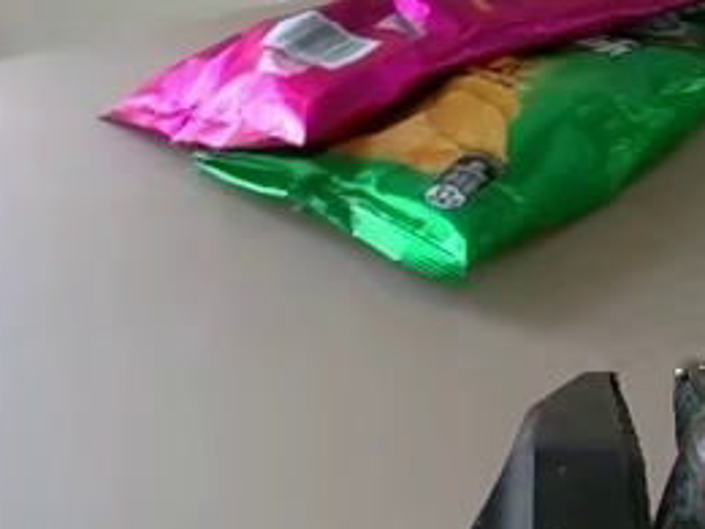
Range to the spot at pixel (492,115), in meters? Format: JSON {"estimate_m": 0.323}
Estimate how far the spot at pixel (383,345) lies from the spot at pixel (565,340) in the physical scene. (Unit: meters) Format: JSON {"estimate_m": 0.044}
Which is the more distant of the spot at pixel (565,340) and the spot at pixel (20,128)? Format: JSON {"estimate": "spot at pixel (20,128)"}
Distance of the spot at pixel (516,212) from the lens, in meters? Format: JSON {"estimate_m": 0.296}
camera to the spot at pixel (269,107) distance pls
(Unit: meters) Format: JSON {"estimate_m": 0.344}
From this vantage point, how far off is the spot at pixel (383,345), in meters? Format: JSON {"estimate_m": 0.263}
